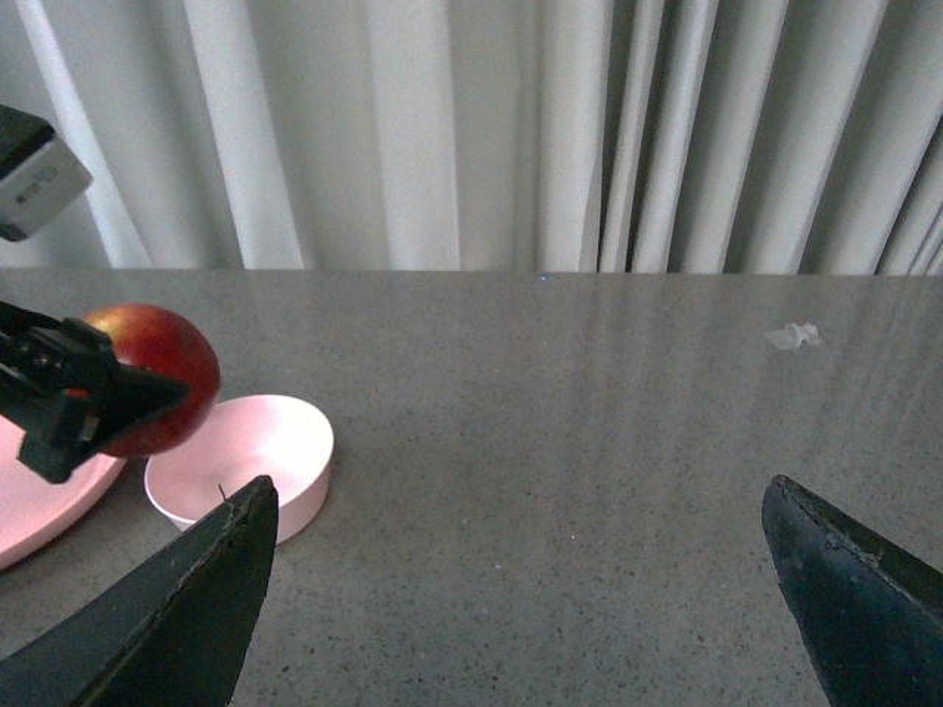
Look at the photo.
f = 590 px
Question: Along the gripper's forward direction, how far do the fingertips have left to the apple in m?
Answer: about 0.193m

Question: Camera distance of the bowl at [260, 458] in m?
Answer: about 0.435m

Question: Does the end effector need a leftward or rightward shift to align with the apple?
Answer: left

Question: what's the side-to-side gap from the fingers to the bowl
Measure in m.
Answer: left 0.167m

